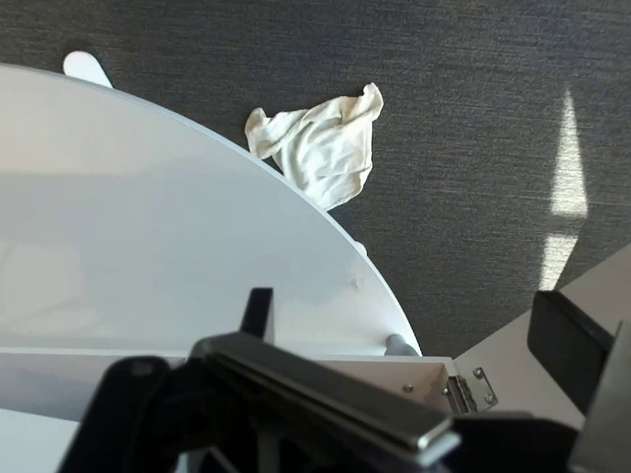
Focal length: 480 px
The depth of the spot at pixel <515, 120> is 108.8 cm.
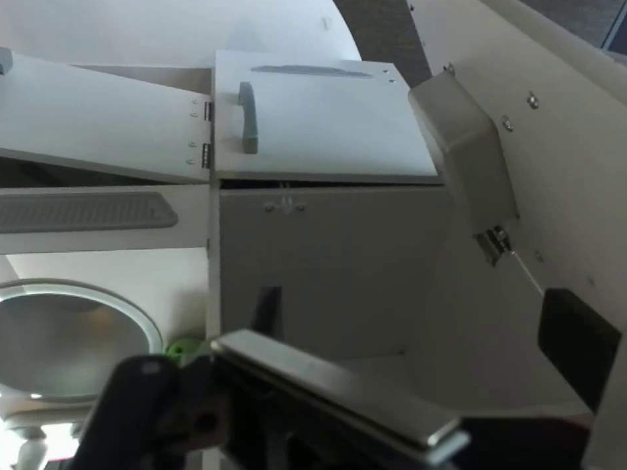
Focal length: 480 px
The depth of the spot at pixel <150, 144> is 46.3 cm.
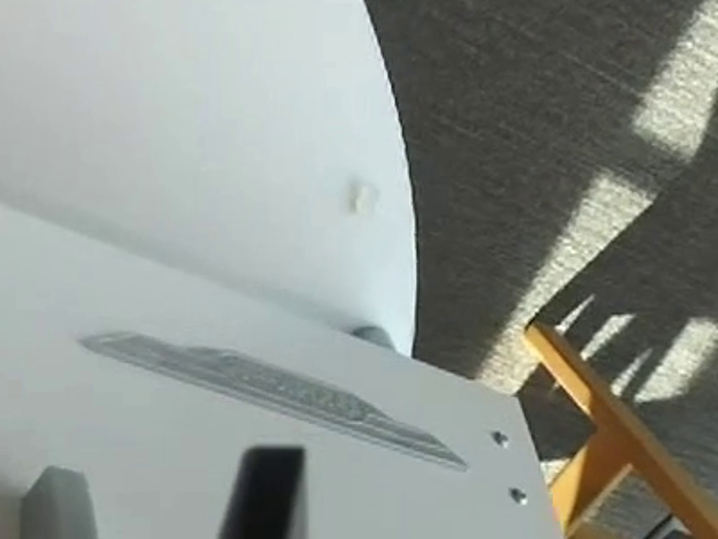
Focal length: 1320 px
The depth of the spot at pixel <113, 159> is 53.6 cm.
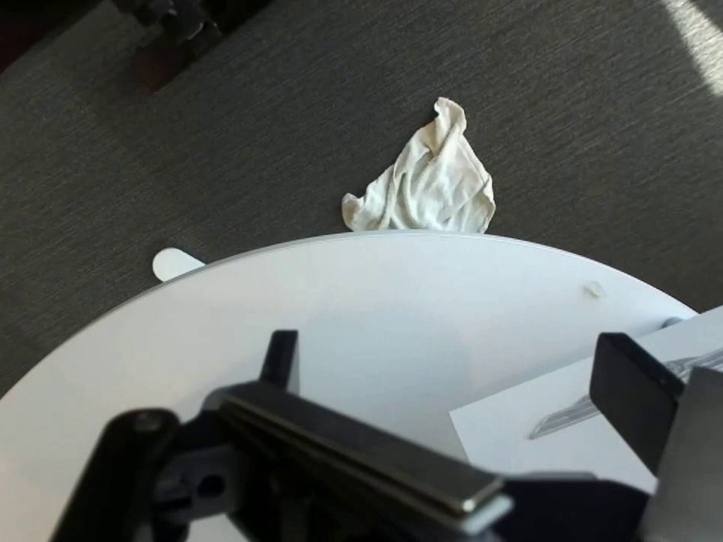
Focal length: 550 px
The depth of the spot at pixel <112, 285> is 116.3 cm.
